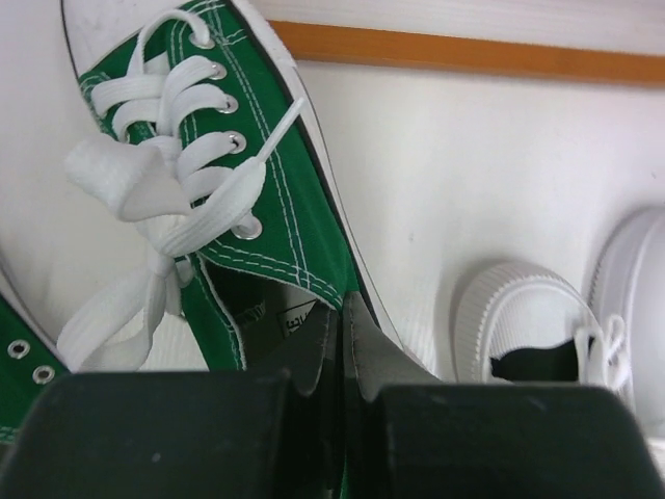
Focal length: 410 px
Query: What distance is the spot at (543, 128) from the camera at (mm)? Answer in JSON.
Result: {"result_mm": 291}
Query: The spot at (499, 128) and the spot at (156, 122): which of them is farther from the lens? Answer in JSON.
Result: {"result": "spot at (499, 128)"}
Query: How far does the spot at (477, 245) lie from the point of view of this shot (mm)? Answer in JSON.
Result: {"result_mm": 277}
